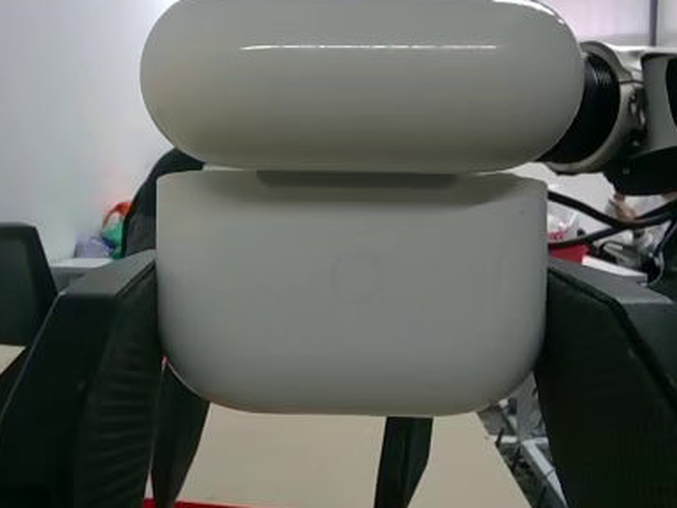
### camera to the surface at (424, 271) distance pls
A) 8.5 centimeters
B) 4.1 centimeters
A) 8.5 centimeters

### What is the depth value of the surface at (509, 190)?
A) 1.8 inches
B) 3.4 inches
B) 3.4 inches

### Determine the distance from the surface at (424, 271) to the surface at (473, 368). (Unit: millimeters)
13 millimeters

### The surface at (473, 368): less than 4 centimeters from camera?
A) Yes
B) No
B) No

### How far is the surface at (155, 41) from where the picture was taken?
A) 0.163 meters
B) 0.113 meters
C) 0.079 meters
C) 0.079 meters

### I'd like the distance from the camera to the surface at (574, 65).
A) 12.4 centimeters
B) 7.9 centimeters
B) 7.9 centimeters

